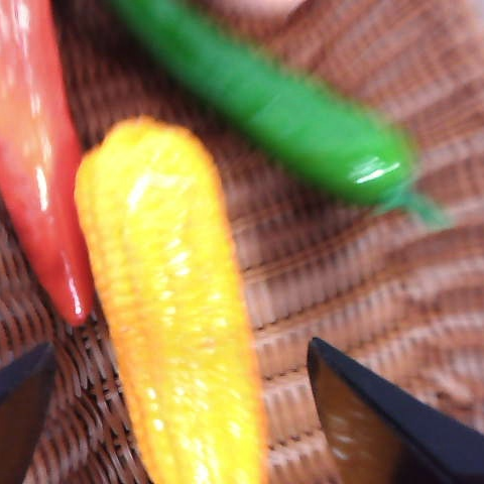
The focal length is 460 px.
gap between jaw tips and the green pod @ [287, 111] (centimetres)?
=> 9.6 centimetres
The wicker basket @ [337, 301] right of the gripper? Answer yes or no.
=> Yes
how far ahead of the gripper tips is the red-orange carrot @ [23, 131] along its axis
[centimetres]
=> 5.6 centimetres
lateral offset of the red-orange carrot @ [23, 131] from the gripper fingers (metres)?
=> Left: 0.056 metres
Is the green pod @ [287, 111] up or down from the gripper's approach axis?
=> Up
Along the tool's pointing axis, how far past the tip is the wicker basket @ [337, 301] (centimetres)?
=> 6.1 centimetres
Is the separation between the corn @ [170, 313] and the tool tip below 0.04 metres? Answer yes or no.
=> Yes
